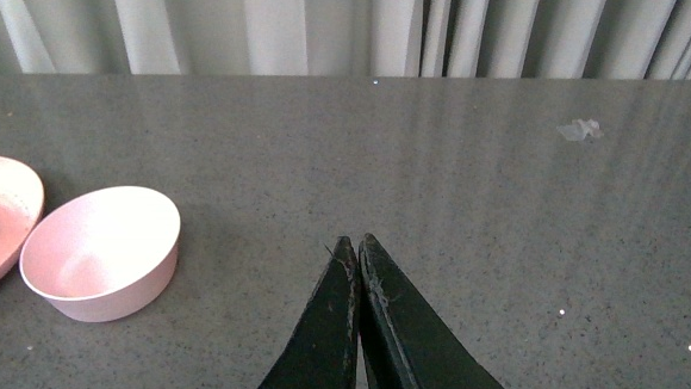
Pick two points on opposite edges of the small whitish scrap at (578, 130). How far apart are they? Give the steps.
Physical size ≈ 5.2 cm
Edges: (556, 130), (599, 130)
Size in the image = 599 - 556 = 43 px
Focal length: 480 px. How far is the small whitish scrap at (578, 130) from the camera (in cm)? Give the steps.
Depth = focal length · physical size / size in the image = 480 · 5.2 / 43 = 58.0 cm
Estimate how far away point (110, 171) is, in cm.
51.2
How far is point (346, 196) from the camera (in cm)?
47.5
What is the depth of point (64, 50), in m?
0.697
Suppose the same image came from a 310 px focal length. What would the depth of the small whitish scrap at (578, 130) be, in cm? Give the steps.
Depth = focal length · physical size / size in the image = 310 · 5.2 / 43 = 37.5 cm
